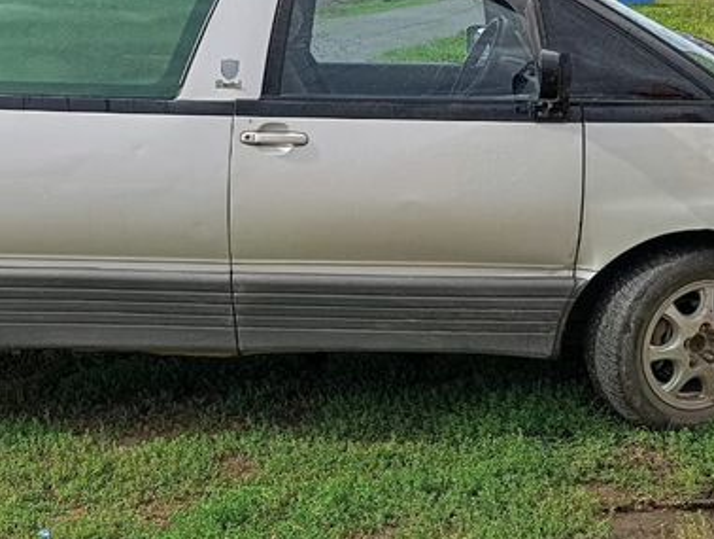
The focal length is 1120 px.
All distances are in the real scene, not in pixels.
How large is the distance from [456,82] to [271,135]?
2.28 feet

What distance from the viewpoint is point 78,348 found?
3.99 meters

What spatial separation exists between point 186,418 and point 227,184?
100 centimetres

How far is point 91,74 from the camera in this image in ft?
12.4

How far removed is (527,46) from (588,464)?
1.43 metres

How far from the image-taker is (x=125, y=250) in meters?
3.83

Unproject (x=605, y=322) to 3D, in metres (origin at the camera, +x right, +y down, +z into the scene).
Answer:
(0.86, 0.18, 3.94)

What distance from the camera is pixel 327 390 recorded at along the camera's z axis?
441 cm

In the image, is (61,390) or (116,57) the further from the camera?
(61,390)

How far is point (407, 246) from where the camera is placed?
12.5 feet

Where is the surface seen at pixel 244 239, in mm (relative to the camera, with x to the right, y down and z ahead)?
(-385, -104, 3810)

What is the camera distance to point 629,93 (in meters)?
3.82

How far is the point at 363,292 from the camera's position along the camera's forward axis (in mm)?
3866

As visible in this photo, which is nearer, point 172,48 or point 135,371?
point 172,48

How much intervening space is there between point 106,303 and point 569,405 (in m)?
1.74

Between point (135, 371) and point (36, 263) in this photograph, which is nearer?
point (36, 263)

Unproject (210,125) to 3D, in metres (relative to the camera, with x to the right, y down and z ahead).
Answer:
(-0.49, -0.49, 3.74)

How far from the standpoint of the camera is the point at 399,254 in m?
3.83

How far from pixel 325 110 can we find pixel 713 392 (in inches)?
66.1

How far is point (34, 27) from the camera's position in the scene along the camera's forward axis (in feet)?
12.5

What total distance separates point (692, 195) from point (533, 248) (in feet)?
1.81
